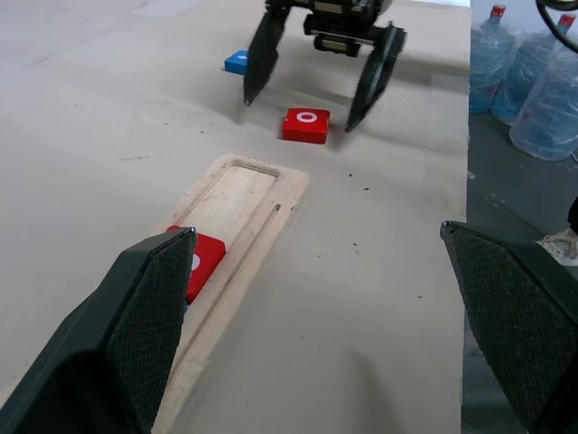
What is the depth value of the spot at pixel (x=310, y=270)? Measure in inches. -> around 6.7 in
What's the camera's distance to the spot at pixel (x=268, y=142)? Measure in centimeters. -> around 24.2 cm
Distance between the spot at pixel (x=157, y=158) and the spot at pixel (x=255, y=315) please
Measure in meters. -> around 0.127 m
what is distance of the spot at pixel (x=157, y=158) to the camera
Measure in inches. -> around 8.8 in
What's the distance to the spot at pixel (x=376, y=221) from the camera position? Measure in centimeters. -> around 19.4 cm
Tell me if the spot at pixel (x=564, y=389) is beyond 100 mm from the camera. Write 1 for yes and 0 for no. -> 0
